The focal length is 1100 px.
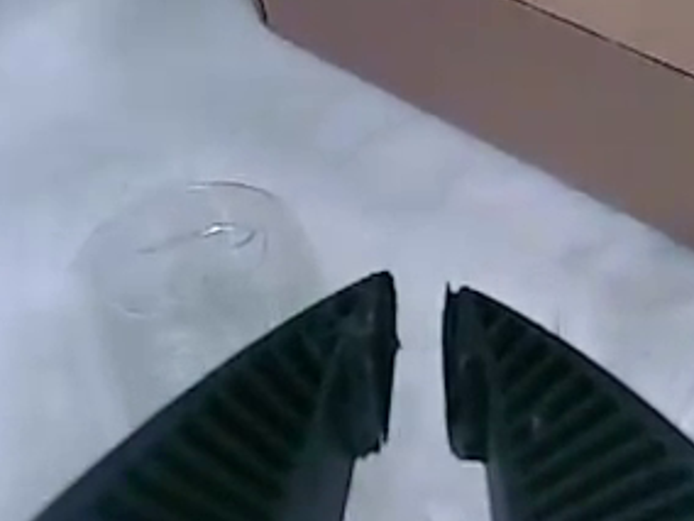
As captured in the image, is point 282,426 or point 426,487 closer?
point 282,426

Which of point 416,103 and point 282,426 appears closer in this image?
point 282,426

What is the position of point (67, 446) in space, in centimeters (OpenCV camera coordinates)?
(-5.0, 3.3, 20.9)

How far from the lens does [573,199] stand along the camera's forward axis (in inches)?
8.61

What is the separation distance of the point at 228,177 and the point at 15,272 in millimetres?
45

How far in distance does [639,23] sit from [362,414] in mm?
142

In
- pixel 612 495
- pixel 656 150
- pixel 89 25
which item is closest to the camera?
pixel 612 495

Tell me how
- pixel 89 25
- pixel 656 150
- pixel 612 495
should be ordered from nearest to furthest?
pixel 612 495 < pixel 656 150 < pixel 89 25

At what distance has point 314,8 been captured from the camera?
0.219m

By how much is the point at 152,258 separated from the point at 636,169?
97mm

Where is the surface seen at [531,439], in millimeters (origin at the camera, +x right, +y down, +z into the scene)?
(18, 17, 107)

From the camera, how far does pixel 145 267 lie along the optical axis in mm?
224

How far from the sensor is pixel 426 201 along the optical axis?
8.80 inches

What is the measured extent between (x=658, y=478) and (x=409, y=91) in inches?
5.40

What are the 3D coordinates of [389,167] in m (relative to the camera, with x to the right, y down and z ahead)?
(0.009, -0.019, 0.229)

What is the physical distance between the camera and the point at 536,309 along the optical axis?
209 millimetres

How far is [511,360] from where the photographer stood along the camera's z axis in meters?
0.121

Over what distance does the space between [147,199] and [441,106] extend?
6.3cm

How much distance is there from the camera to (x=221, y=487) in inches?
4.02

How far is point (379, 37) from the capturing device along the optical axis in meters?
0.212

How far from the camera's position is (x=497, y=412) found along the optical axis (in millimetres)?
113

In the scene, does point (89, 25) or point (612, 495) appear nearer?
point (612, 495)

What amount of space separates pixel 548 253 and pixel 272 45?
0.264 ft
